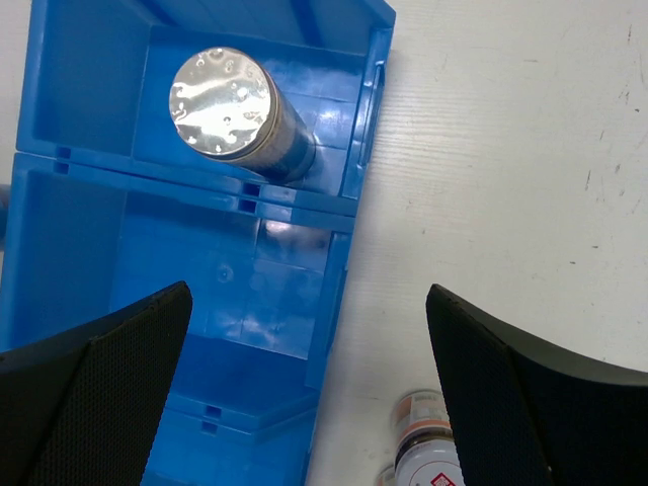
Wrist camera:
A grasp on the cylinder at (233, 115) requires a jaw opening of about 5.3 cm.
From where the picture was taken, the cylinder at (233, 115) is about 20.7 cm away.
